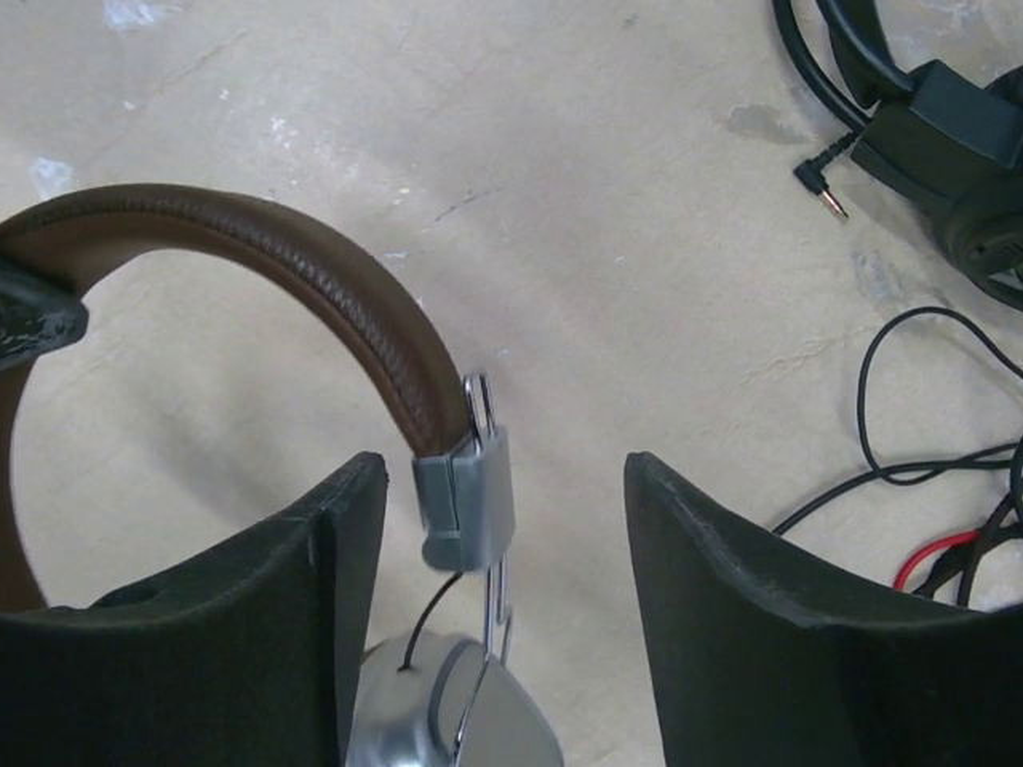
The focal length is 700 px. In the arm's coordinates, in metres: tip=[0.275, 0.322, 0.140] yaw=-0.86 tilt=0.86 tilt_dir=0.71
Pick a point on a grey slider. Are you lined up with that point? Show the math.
Grey slider: at (465, 496)
Going straight down, the gripper lands at: (504, 465)
Gap right in the image ≈ -0.007 m
Gap up in the image ≈ -0.004 m
Image right, in the arm's axes = (cos(yaw), sin(yaw)) = (cos(-0.86), sin(-0.86)) = (0.652, -0.758)
Image up, in the arm's axes = (-sin(yaw), cos(yaw)) = (0.758, 0.652)
Move = gap right × image right + gap up × image up = -0.007 × (0.652, -0.758) + (-0.004) × (0.758, 0.652) = (-0.008, 0.003) m
New position = tip + move = (0.275, 0.322) + (-0.008, 0.003) = (0.267, 0.325) m
Distance to move = √((-0.008)² + 0.003²) = 0.009 m
Lined up (within 0.02 m)? 0.009 < 0.02, so yes
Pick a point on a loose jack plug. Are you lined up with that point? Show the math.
Loose jack plug: at (814, 174)
Going straight down, the gripper lands at: (504, 465)
Gap right in the image ≈ 0.118 m
Gap up in the image ≈ 0.096 m
Image right, in the arm's axes = (cos(yaw), sin(yaw)) = (cos(-0.86), sin(-0.86)) = (0.652, -0.758)
Image up, in the arm's axes = (-sin(yaw), cos(yaw)) = (0.758, 0.652)
Move = gap right × image right + gap up × image up = 0.118 × (0.652, -0.758) + 0.096 × (0.758, 0.652) = (0.150, -0.027) m
New position = tip + move = (0.275, 0.322) + (0.150, -0.027) = (0.425, 0.295) m
Distance to move = √(0.150² + (-0.027)²) = 0.152 m
Lined up (within 0.02 m)? 0.152 ≥ 0.02, so no
